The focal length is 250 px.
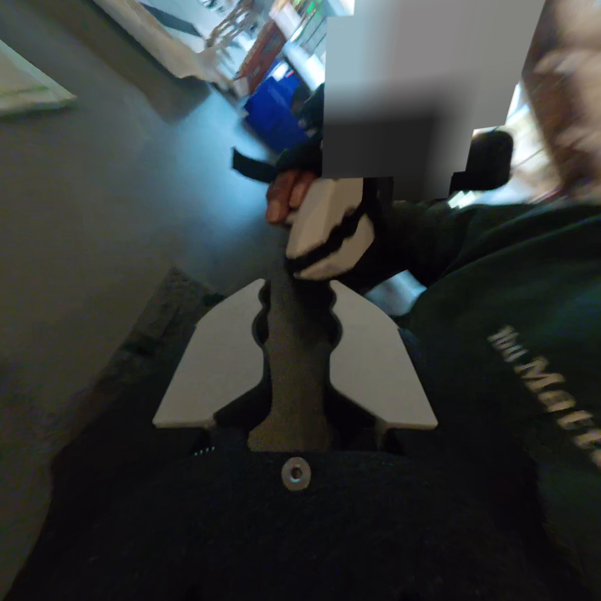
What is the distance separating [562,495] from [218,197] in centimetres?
37.6

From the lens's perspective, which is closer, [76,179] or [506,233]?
[76,179]

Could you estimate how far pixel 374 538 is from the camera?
41 mm

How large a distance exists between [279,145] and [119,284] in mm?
606

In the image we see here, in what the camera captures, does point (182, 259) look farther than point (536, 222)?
No

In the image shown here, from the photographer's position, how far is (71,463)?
109 millimetres

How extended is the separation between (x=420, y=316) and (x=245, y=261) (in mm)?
210

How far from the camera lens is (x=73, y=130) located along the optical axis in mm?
198

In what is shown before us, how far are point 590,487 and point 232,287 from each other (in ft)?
0.906

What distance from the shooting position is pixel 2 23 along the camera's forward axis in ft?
0.663

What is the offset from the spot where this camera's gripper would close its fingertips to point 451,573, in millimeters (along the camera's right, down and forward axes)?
(24, 51, -105)

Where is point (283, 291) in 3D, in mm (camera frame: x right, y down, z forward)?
(-20, -11, 295)

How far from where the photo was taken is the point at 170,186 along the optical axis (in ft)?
0.810

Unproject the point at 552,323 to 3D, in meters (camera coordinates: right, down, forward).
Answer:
(0.209, 0.019, 0.209)

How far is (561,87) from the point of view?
3509 millimetres

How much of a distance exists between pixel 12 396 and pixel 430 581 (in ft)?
0.516

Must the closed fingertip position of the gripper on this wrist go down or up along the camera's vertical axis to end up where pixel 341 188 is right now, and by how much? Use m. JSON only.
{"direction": "up", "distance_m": 0.063}

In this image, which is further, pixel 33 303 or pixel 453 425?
pixel 33 303

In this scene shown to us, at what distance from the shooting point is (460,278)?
29.8 cm

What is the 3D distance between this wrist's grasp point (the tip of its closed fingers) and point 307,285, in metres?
0.169

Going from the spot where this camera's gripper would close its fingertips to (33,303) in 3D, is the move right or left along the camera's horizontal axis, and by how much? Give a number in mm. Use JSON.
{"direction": "left", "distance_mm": 133}

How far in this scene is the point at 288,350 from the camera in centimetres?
24.6

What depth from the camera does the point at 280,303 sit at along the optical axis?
27.8cm

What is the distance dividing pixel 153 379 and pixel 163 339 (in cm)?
10.3

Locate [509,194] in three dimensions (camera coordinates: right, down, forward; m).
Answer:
(3.542, -1.796, 4.275)

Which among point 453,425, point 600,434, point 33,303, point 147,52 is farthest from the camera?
point 147,52

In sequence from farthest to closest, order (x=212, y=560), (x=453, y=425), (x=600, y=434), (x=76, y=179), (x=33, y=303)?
(x=76, y=179), (x=600, y=434), (x=33, y=303), (x=453, y=425), (x=212, y=560)
